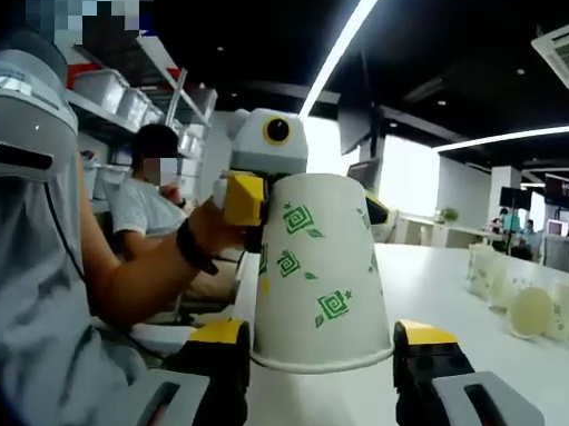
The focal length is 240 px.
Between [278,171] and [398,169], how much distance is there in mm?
5507

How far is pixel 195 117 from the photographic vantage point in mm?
2888

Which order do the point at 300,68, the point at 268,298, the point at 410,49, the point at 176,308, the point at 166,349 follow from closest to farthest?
1. the point at 268,298
2. the point at 166,349
3. the point at 176,308
4. the point at 410,49
5. the point at 300,68

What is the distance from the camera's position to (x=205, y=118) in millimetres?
3155

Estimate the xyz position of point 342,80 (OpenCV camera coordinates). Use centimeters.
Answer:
(88.9, -221.0, 339.0)

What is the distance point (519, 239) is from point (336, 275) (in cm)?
438.0

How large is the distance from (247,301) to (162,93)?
2.50 m

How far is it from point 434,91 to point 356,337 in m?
4.03

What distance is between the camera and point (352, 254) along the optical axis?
0.10 metres

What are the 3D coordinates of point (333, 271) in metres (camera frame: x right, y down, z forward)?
(0.019, 0.024, 0.091)

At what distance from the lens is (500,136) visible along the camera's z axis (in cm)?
272.0

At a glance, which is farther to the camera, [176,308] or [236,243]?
[176,308]

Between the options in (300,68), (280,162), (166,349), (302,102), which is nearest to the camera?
(280,162)

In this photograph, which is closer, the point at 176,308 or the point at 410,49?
the point at 176,308

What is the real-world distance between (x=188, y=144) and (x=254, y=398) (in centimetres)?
301.2

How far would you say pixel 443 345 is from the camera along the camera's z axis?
63 millimetres

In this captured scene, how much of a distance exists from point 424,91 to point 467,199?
11.068 feet

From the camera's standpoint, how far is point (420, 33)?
5.688 ft

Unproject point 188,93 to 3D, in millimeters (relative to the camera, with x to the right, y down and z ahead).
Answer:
(-1520, -1797, 3078)

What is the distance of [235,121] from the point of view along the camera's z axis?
0.23m

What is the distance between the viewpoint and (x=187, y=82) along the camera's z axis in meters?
3.11

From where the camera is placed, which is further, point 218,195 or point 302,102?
point 302,102

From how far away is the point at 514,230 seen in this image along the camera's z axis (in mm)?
2394
